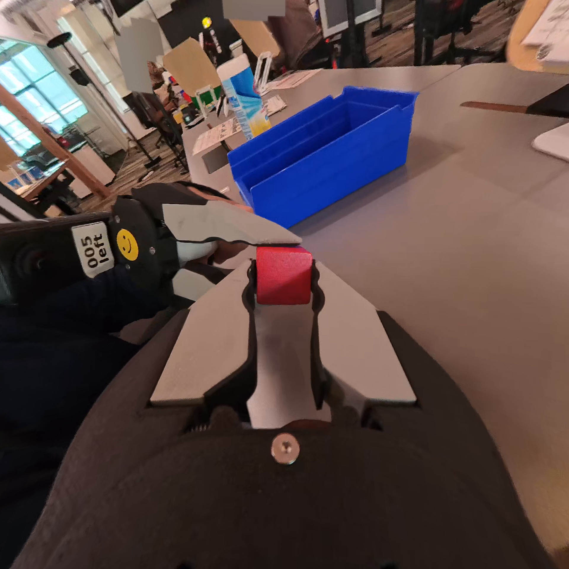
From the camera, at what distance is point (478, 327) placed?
0.223m

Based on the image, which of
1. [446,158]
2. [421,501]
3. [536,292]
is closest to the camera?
[421,501]

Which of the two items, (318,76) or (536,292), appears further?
(318,76)

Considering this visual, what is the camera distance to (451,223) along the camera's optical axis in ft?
1.010

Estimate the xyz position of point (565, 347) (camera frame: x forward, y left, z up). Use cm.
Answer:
(19.2, -22.6, -5.0)

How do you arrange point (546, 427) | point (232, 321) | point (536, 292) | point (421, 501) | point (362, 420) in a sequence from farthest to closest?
point (536, 292)
point (546, 427)
point (232, 321)
point (362, 420)
point (421, 501)

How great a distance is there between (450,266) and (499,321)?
0.247ft

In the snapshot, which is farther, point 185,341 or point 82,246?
point 82,246

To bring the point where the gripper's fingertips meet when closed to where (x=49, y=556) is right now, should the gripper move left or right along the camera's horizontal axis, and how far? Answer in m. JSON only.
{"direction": "left", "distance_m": 0.038}

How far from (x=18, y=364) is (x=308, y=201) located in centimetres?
41.8

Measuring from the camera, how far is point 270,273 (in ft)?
0.408

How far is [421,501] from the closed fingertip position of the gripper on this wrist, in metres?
0.125

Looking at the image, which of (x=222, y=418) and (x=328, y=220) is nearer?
(x=222, y=418)

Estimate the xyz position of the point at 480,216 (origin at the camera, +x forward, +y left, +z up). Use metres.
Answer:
(0.300, -0.246, 0.086)

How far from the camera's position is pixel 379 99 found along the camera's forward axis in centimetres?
41.6

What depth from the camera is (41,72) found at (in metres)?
4.452

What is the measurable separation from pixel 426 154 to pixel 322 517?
52.4cm

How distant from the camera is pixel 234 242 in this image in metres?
0.151

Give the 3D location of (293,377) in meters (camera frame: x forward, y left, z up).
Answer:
(0.257, -0.010, -0.100)

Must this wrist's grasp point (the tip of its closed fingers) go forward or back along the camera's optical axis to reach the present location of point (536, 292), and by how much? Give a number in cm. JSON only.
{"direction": "forward", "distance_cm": 7.1}

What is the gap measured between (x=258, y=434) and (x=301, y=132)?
0.586 m

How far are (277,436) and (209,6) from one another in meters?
7.190

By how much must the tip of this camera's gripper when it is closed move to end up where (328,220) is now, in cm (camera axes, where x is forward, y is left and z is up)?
(25.2, -7.5, 9.5)

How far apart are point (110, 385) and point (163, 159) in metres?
5.845

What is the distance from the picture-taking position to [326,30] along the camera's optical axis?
41.42 inches

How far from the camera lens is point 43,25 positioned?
4289 millimetres

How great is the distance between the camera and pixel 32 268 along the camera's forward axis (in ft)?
0.459
